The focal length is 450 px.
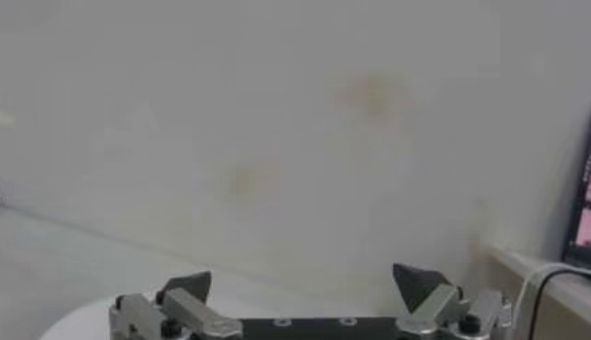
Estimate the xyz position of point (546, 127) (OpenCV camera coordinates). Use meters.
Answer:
(0.389, -0.066, 0.710)

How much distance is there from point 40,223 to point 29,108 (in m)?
0.177

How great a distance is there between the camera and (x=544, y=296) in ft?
1.794

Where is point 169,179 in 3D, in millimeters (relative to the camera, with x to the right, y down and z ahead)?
(-193, 15, 690)

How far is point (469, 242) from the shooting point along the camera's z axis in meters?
0.723

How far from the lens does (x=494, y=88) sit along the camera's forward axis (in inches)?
27.57

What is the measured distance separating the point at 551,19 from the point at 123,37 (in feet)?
2.135

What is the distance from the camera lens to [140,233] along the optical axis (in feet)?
2.280

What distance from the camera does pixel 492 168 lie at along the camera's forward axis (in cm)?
71.2

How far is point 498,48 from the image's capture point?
0.695 metres

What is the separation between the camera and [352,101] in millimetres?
692

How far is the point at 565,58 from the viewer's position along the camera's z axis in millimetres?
702

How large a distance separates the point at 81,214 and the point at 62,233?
46 mm

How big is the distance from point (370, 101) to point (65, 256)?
0.481 meters

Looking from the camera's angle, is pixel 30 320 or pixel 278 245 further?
pixel 278 245

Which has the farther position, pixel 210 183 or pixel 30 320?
pixel 210 183

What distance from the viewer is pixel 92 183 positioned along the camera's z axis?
685 millimetres

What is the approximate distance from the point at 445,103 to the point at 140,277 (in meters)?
0.508

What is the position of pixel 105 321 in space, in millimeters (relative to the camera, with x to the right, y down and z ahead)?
(-184, 146, 429)

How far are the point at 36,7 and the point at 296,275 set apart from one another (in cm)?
57.5
